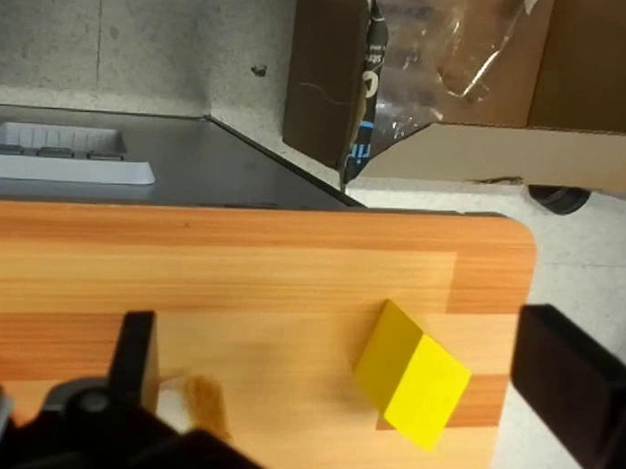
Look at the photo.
[request] Let me know the depth of the yellow block @ (413,377). Answer in cm. Roughly is fine.
[reply] 25
[request] How wide should I open the fingers to get around the yellow block @ (413,377)? Answer in cm. Roughly is fine.
[reply] 4
